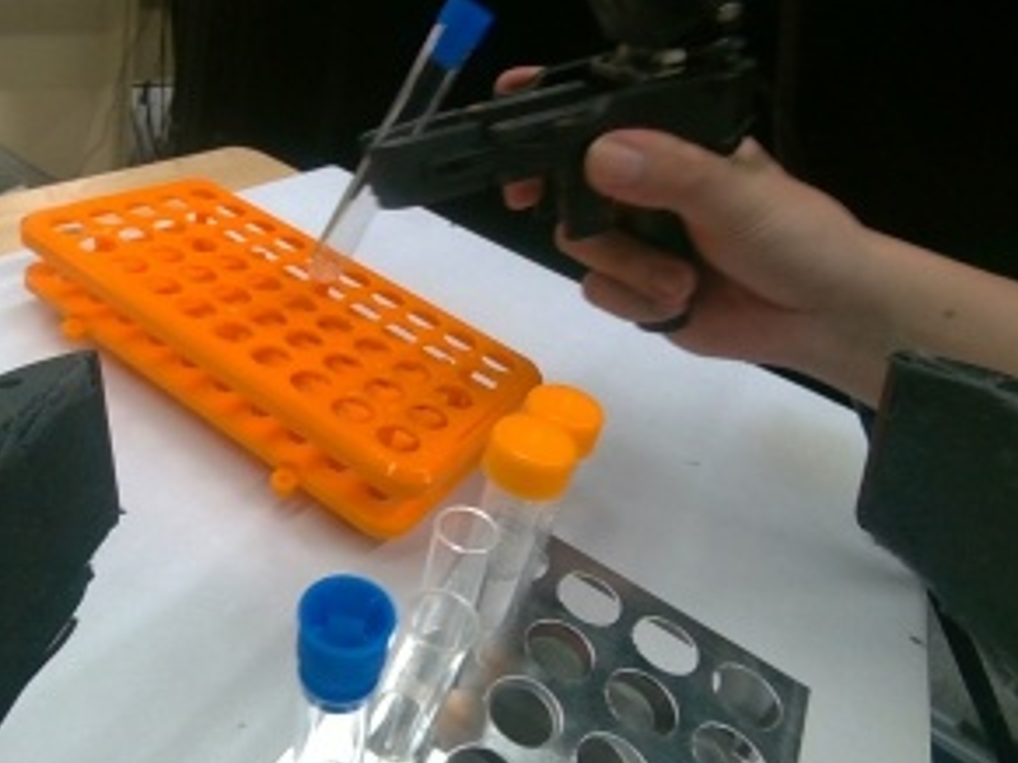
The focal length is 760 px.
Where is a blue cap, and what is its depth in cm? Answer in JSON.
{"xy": [348, 614], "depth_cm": 13.2}
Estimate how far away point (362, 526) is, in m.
0.302
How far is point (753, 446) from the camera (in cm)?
44.8
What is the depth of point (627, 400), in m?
0.459
